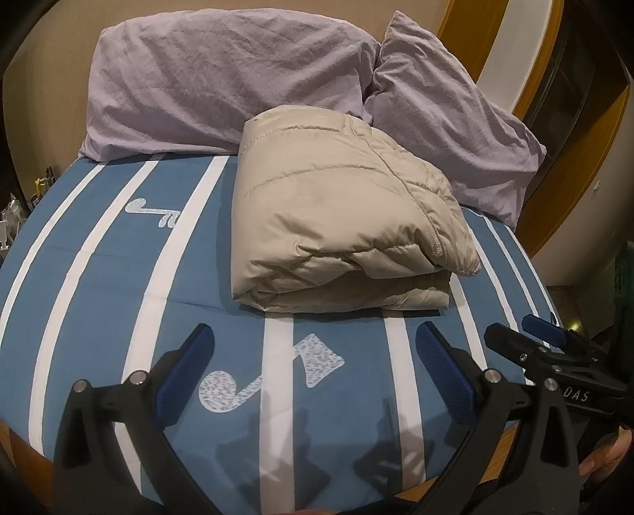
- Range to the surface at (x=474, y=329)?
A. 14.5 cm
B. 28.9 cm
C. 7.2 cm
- B.
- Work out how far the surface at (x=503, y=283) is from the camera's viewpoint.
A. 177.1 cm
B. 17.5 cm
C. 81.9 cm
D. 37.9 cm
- D.
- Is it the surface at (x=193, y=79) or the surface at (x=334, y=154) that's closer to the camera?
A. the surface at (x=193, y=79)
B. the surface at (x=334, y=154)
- B.
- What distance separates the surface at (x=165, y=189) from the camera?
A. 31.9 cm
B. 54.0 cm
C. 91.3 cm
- A.
